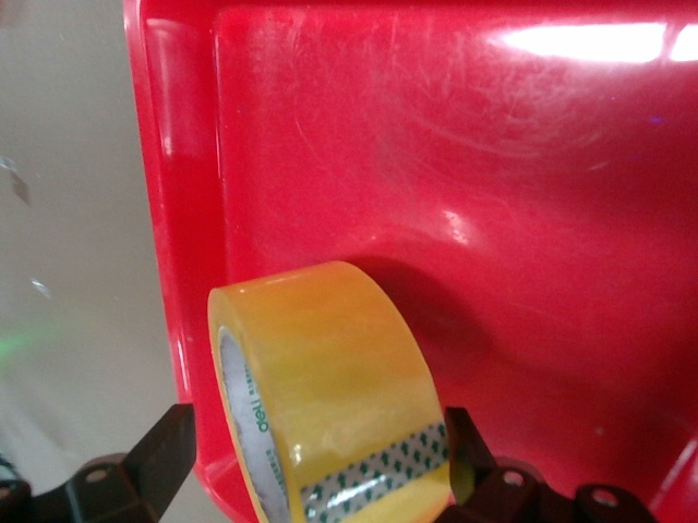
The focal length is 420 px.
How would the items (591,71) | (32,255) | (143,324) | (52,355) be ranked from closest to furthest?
(591,71) → (143,324) → (32,255) → (52,355)

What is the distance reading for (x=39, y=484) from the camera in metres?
0.812

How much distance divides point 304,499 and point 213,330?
80mm

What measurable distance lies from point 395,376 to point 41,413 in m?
0.707

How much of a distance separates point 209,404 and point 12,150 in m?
0.292

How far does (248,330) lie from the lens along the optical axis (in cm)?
12.5

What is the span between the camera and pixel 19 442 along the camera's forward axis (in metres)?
0.786

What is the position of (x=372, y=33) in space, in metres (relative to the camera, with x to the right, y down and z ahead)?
(0.007, -0.082, 0.150)

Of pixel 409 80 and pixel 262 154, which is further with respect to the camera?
pixel 262 154

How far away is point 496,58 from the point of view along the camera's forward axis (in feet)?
0.426

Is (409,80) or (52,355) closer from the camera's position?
(409,80)

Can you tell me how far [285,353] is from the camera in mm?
121

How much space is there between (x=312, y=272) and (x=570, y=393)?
10.4 cm

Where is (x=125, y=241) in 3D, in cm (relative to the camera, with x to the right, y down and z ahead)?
(-16.3, -1.6, 30.4)

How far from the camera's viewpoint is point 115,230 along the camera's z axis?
307 millimetres

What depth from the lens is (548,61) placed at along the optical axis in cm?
12.3

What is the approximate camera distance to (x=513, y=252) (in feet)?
0.485

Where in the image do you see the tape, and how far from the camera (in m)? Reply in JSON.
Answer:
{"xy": [327, 360], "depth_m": 0.123}
